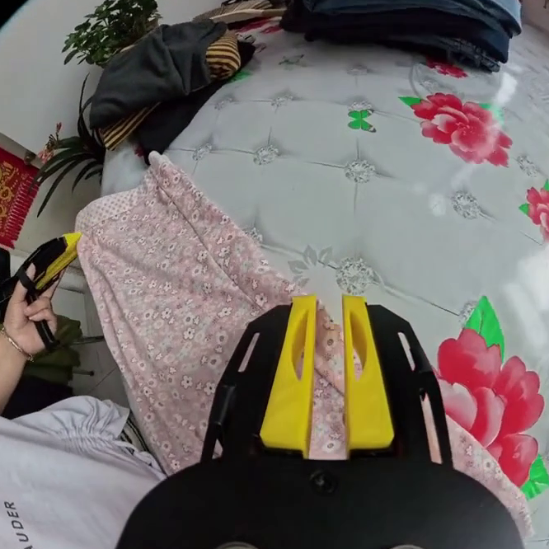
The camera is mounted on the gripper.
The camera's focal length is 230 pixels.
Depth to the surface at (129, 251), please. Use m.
0.273 meters
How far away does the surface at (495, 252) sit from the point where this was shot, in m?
0.148 meters
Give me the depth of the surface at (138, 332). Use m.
0.227 meters
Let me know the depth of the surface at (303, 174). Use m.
0.235 meters
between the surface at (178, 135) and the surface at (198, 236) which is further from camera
the surface at (178, 135)
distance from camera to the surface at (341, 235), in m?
0.202 meters
